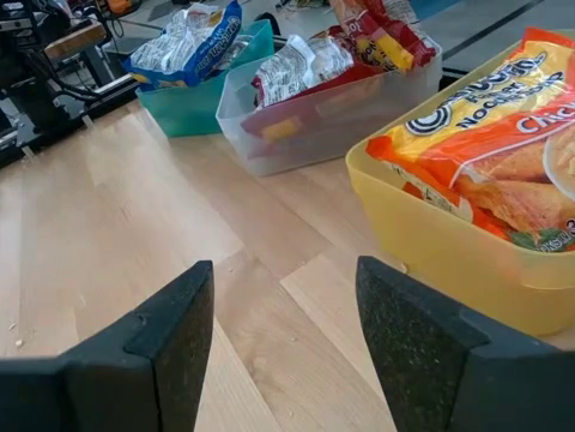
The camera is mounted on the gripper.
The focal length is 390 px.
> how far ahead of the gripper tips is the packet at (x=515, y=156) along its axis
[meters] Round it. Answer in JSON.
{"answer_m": 0.08}
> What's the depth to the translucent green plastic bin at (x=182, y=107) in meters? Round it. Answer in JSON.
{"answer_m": 0.46}
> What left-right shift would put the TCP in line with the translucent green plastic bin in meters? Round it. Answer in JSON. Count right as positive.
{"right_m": -0.09}
